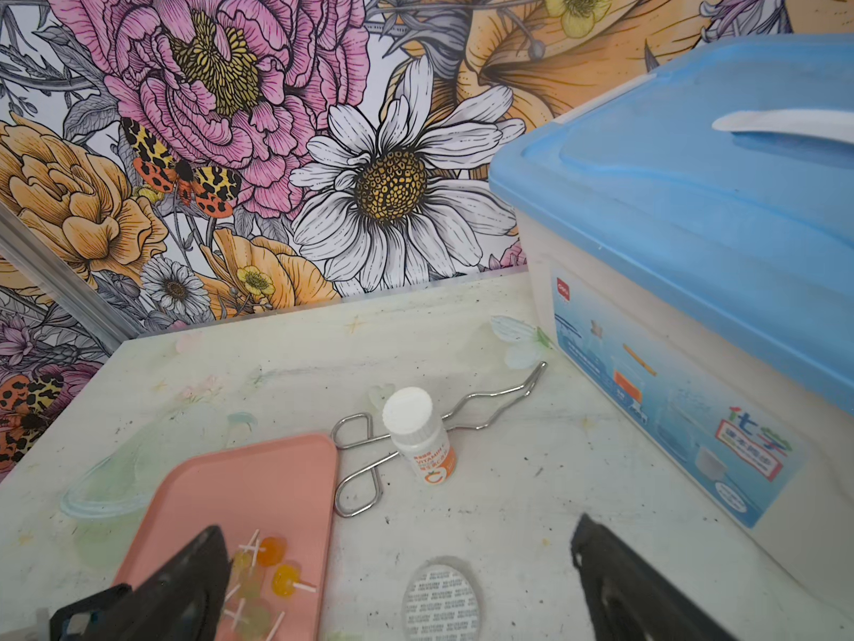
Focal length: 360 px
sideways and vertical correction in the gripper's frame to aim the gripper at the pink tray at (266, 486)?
14.6 cm left, 20.9 cm down
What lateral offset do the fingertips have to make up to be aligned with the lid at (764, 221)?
16.5 cm right
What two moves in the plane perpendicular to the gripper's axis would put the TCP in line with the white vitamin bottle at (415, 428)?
0.7 cm right, 9.0 cm down
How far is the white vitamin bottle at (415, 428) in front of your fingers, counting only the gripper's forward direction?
14.8 cm
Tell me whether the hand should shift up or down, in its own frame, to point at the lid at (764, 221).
up
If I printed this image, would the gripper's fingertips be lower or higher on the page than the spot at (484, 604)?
higher
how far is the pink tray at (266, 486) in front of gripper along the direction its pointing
20.4 cm
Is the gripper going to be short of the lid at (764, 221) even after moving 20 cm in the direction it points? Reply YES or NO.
NO
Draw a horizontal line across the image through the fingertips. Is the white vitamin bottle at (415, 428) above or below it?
above
